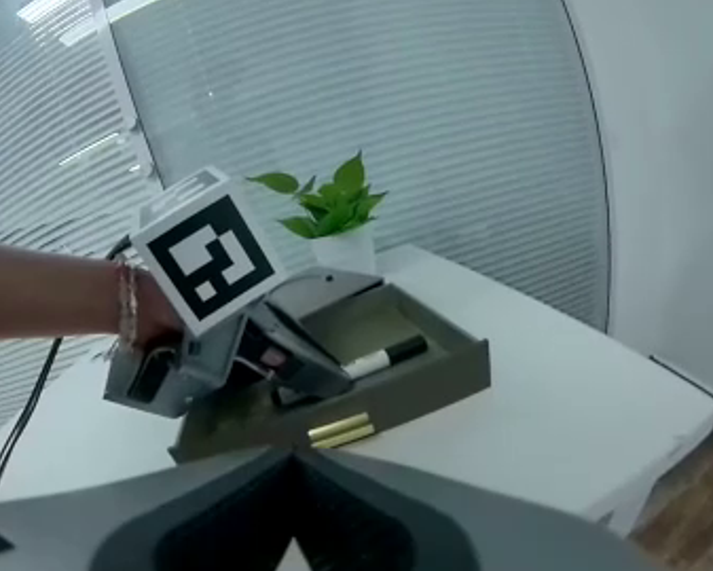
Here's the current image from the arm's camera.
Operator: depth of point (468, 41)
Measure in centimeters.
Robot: 62.6 centimeters
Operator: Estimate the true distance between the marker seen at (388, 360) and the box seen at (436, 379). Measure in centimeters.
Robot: 6.7 centimeters
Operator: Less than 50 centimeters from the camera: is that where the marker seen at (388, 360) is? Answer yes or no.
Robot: yes
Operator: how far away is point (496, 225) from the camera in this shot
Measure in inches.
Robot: 29.7 inches
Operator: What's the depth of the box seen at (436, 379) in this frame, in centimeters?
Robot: 21.7 centimeters
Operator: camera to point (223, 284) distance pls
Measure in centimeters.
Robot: 16.7 centimeters
